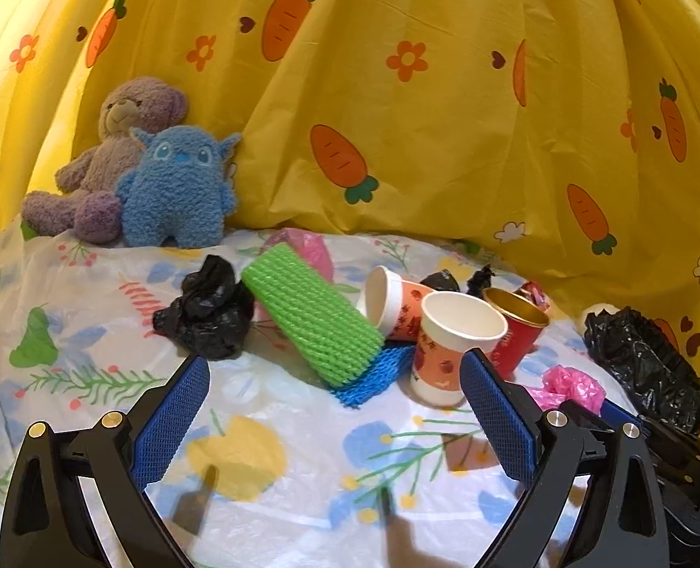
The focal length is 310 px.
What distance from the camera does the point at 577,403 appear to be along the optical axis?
0.471ft

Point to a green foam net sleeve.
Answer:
[310,315]

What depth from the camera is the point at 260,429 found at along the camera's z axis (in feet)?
0.62

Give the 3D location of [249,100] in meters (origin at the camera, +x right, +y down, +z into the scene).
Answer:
(-0.172, -0.317, 0.449)

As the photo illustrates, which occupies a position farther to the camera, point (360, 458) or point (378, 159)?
point (378, 159)

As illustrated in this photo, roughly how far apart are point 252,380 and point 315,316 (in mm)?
74

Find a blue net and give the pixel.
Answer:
[379,371]

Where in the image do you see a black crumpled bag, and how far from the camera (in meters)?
(208,309), 0.217 meters

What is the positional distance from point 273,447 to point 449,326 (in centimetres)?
15.2

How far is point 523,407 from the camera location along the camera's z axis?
7.4 centimetres

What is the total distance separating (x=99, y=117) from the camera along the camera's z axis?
41.9cm

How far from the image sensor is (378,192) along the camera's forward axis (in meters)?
0.55

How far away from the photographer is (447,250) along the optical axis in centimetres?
57.5

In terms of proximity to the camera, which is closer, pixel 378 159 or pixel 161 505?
pixel 161 505

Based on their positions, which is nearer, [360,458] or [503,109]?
[360,458]

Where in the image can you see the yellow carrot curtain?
(440,98)

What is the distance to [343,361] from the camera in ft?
0.76

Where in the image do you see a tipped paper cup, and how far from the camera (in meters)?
[389,299], 0.270 meters

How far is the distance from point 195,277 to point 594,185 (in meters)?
0.70

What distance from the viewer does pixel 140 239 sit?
377 millimetres

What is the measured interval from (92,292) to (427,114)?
0.55 m

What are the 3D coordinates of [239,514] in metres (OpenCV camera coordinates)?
(-0.058, 0.128, 0.128)
